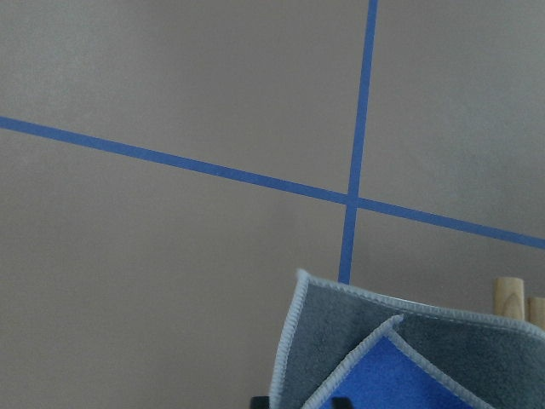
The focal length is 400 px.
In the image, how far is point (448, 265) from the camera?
1.163 feet

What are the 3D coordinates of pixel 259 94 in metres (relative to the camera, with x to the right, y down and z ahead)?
(-0.013, -0.107, 0.376)

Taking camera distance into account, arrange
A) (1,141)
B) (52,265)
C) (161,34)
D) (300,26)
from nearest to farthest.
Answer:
1. (52,265)
2. (1,141)
3. (161,34)
4. (300,26)

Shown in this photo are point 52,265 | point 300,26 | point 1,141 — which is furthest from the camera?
point 300,26

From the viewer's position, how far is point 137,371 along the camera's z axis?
11.31 inches

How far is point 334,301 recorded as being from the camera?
207mm

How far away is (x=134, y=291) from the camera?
0.304 m

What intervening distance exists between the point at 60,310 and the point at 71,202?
84 millimetres

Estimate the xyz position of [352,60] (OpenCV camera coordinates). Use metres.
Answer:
(0.081, -0.151, 0.407)

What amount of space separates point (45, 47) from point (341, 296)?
340 mm

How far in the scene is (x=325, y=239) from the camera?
343 mm

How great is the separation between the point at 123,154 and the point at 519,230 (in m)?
0.371

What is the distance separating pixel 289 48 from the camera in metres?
0.398

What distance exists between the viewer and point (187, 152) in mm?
346

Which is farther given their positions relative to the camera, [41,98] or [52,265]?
[41,98]

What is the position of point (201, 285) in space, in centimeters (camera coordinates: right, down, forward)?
(-5.7, 6.2, 31.3)

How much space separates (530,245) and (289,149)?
0.246 metres

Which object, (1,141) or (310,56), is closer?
(1,141)

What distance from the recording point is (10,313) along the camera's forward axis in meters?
0.285

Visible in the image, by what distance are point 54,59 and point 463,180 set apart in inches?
15.60

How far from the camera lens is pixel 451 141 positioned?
396mm

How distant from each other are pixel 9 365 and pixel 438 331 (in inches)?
11.14

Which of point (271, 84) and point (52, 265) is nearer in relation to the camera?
point (52, 265)
